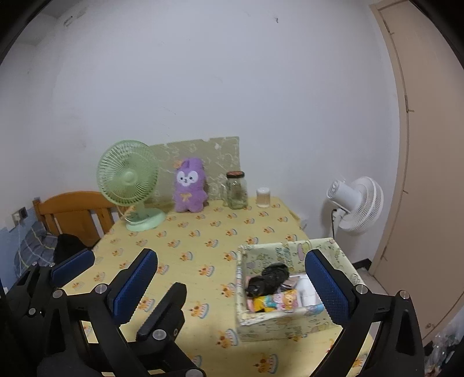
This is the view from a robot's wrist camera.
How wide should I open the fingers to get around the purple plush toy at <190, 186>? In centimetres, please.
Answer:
12.5 centimetres
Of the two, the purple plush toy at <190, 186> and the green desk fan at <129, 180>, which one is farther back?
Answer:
the purple plush toy
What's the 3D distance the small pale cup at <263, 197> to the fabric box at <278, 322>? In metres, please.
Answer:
0.540 metres
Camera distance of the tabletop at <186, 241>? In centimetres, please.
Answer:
52.0 centimetres
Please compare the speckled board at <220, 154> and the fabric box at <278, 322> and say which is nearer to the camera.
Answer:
the fabric box
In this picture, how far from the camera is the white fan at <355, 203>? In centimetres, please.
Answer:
64.8 centimetres
